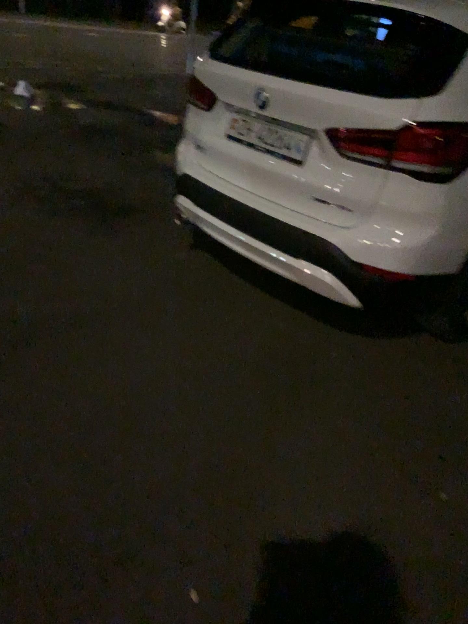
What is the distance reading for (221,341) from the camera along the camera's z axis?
241 centimetres

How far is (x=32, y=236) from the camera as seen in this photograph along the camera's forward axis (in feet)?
10.2

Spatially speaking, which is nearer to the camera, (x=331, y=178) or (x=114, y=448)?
(x=114, y=448)

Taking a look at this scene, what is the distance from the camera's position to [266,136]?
7.86ft

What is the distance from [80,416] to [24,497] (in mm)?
368

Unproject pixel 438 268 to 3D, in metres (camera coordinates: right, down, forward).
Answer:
(0.81, -0.15, 2.06)

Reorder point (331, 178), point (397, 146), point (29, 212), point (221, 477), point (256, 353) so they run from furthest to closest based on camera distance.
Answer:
1. point (29, 212)
2. point (256, 353)
3. point (331, 178)
4. point (397, 146)
5. point (221, 477)

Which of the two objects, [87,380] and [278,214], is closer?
[87,380]

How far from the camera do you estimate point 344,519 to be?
1.62m

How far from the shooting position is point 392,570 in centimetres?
149

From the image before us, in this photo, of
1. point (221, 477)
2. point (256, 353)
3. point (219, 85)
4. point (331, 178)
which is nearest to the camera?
point (221, 477)

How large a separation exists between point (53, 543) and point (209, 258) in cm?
204

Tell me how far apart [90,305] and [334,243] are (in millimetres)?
1195

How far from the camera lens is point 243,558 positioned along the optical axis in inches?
57.5

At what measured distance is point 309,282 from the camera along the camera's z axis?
2311mm

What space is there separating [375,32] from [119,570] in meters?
2.30

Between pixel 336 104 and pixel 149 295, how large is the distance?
1.29 meters

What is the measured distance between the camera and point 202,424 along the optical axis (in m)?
1.91

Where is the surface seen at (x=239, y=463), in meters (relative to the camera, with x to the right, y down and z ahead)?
(0.02, 0.53, 1.77)

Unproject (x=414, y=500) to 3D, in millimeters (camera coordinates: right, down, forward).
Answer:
(599, 642, 1723)

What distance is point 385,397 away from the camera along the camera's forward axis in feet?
7.21

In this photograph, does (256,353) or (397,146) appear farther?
(256,353)

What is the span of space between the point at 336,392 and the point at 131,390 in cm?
84
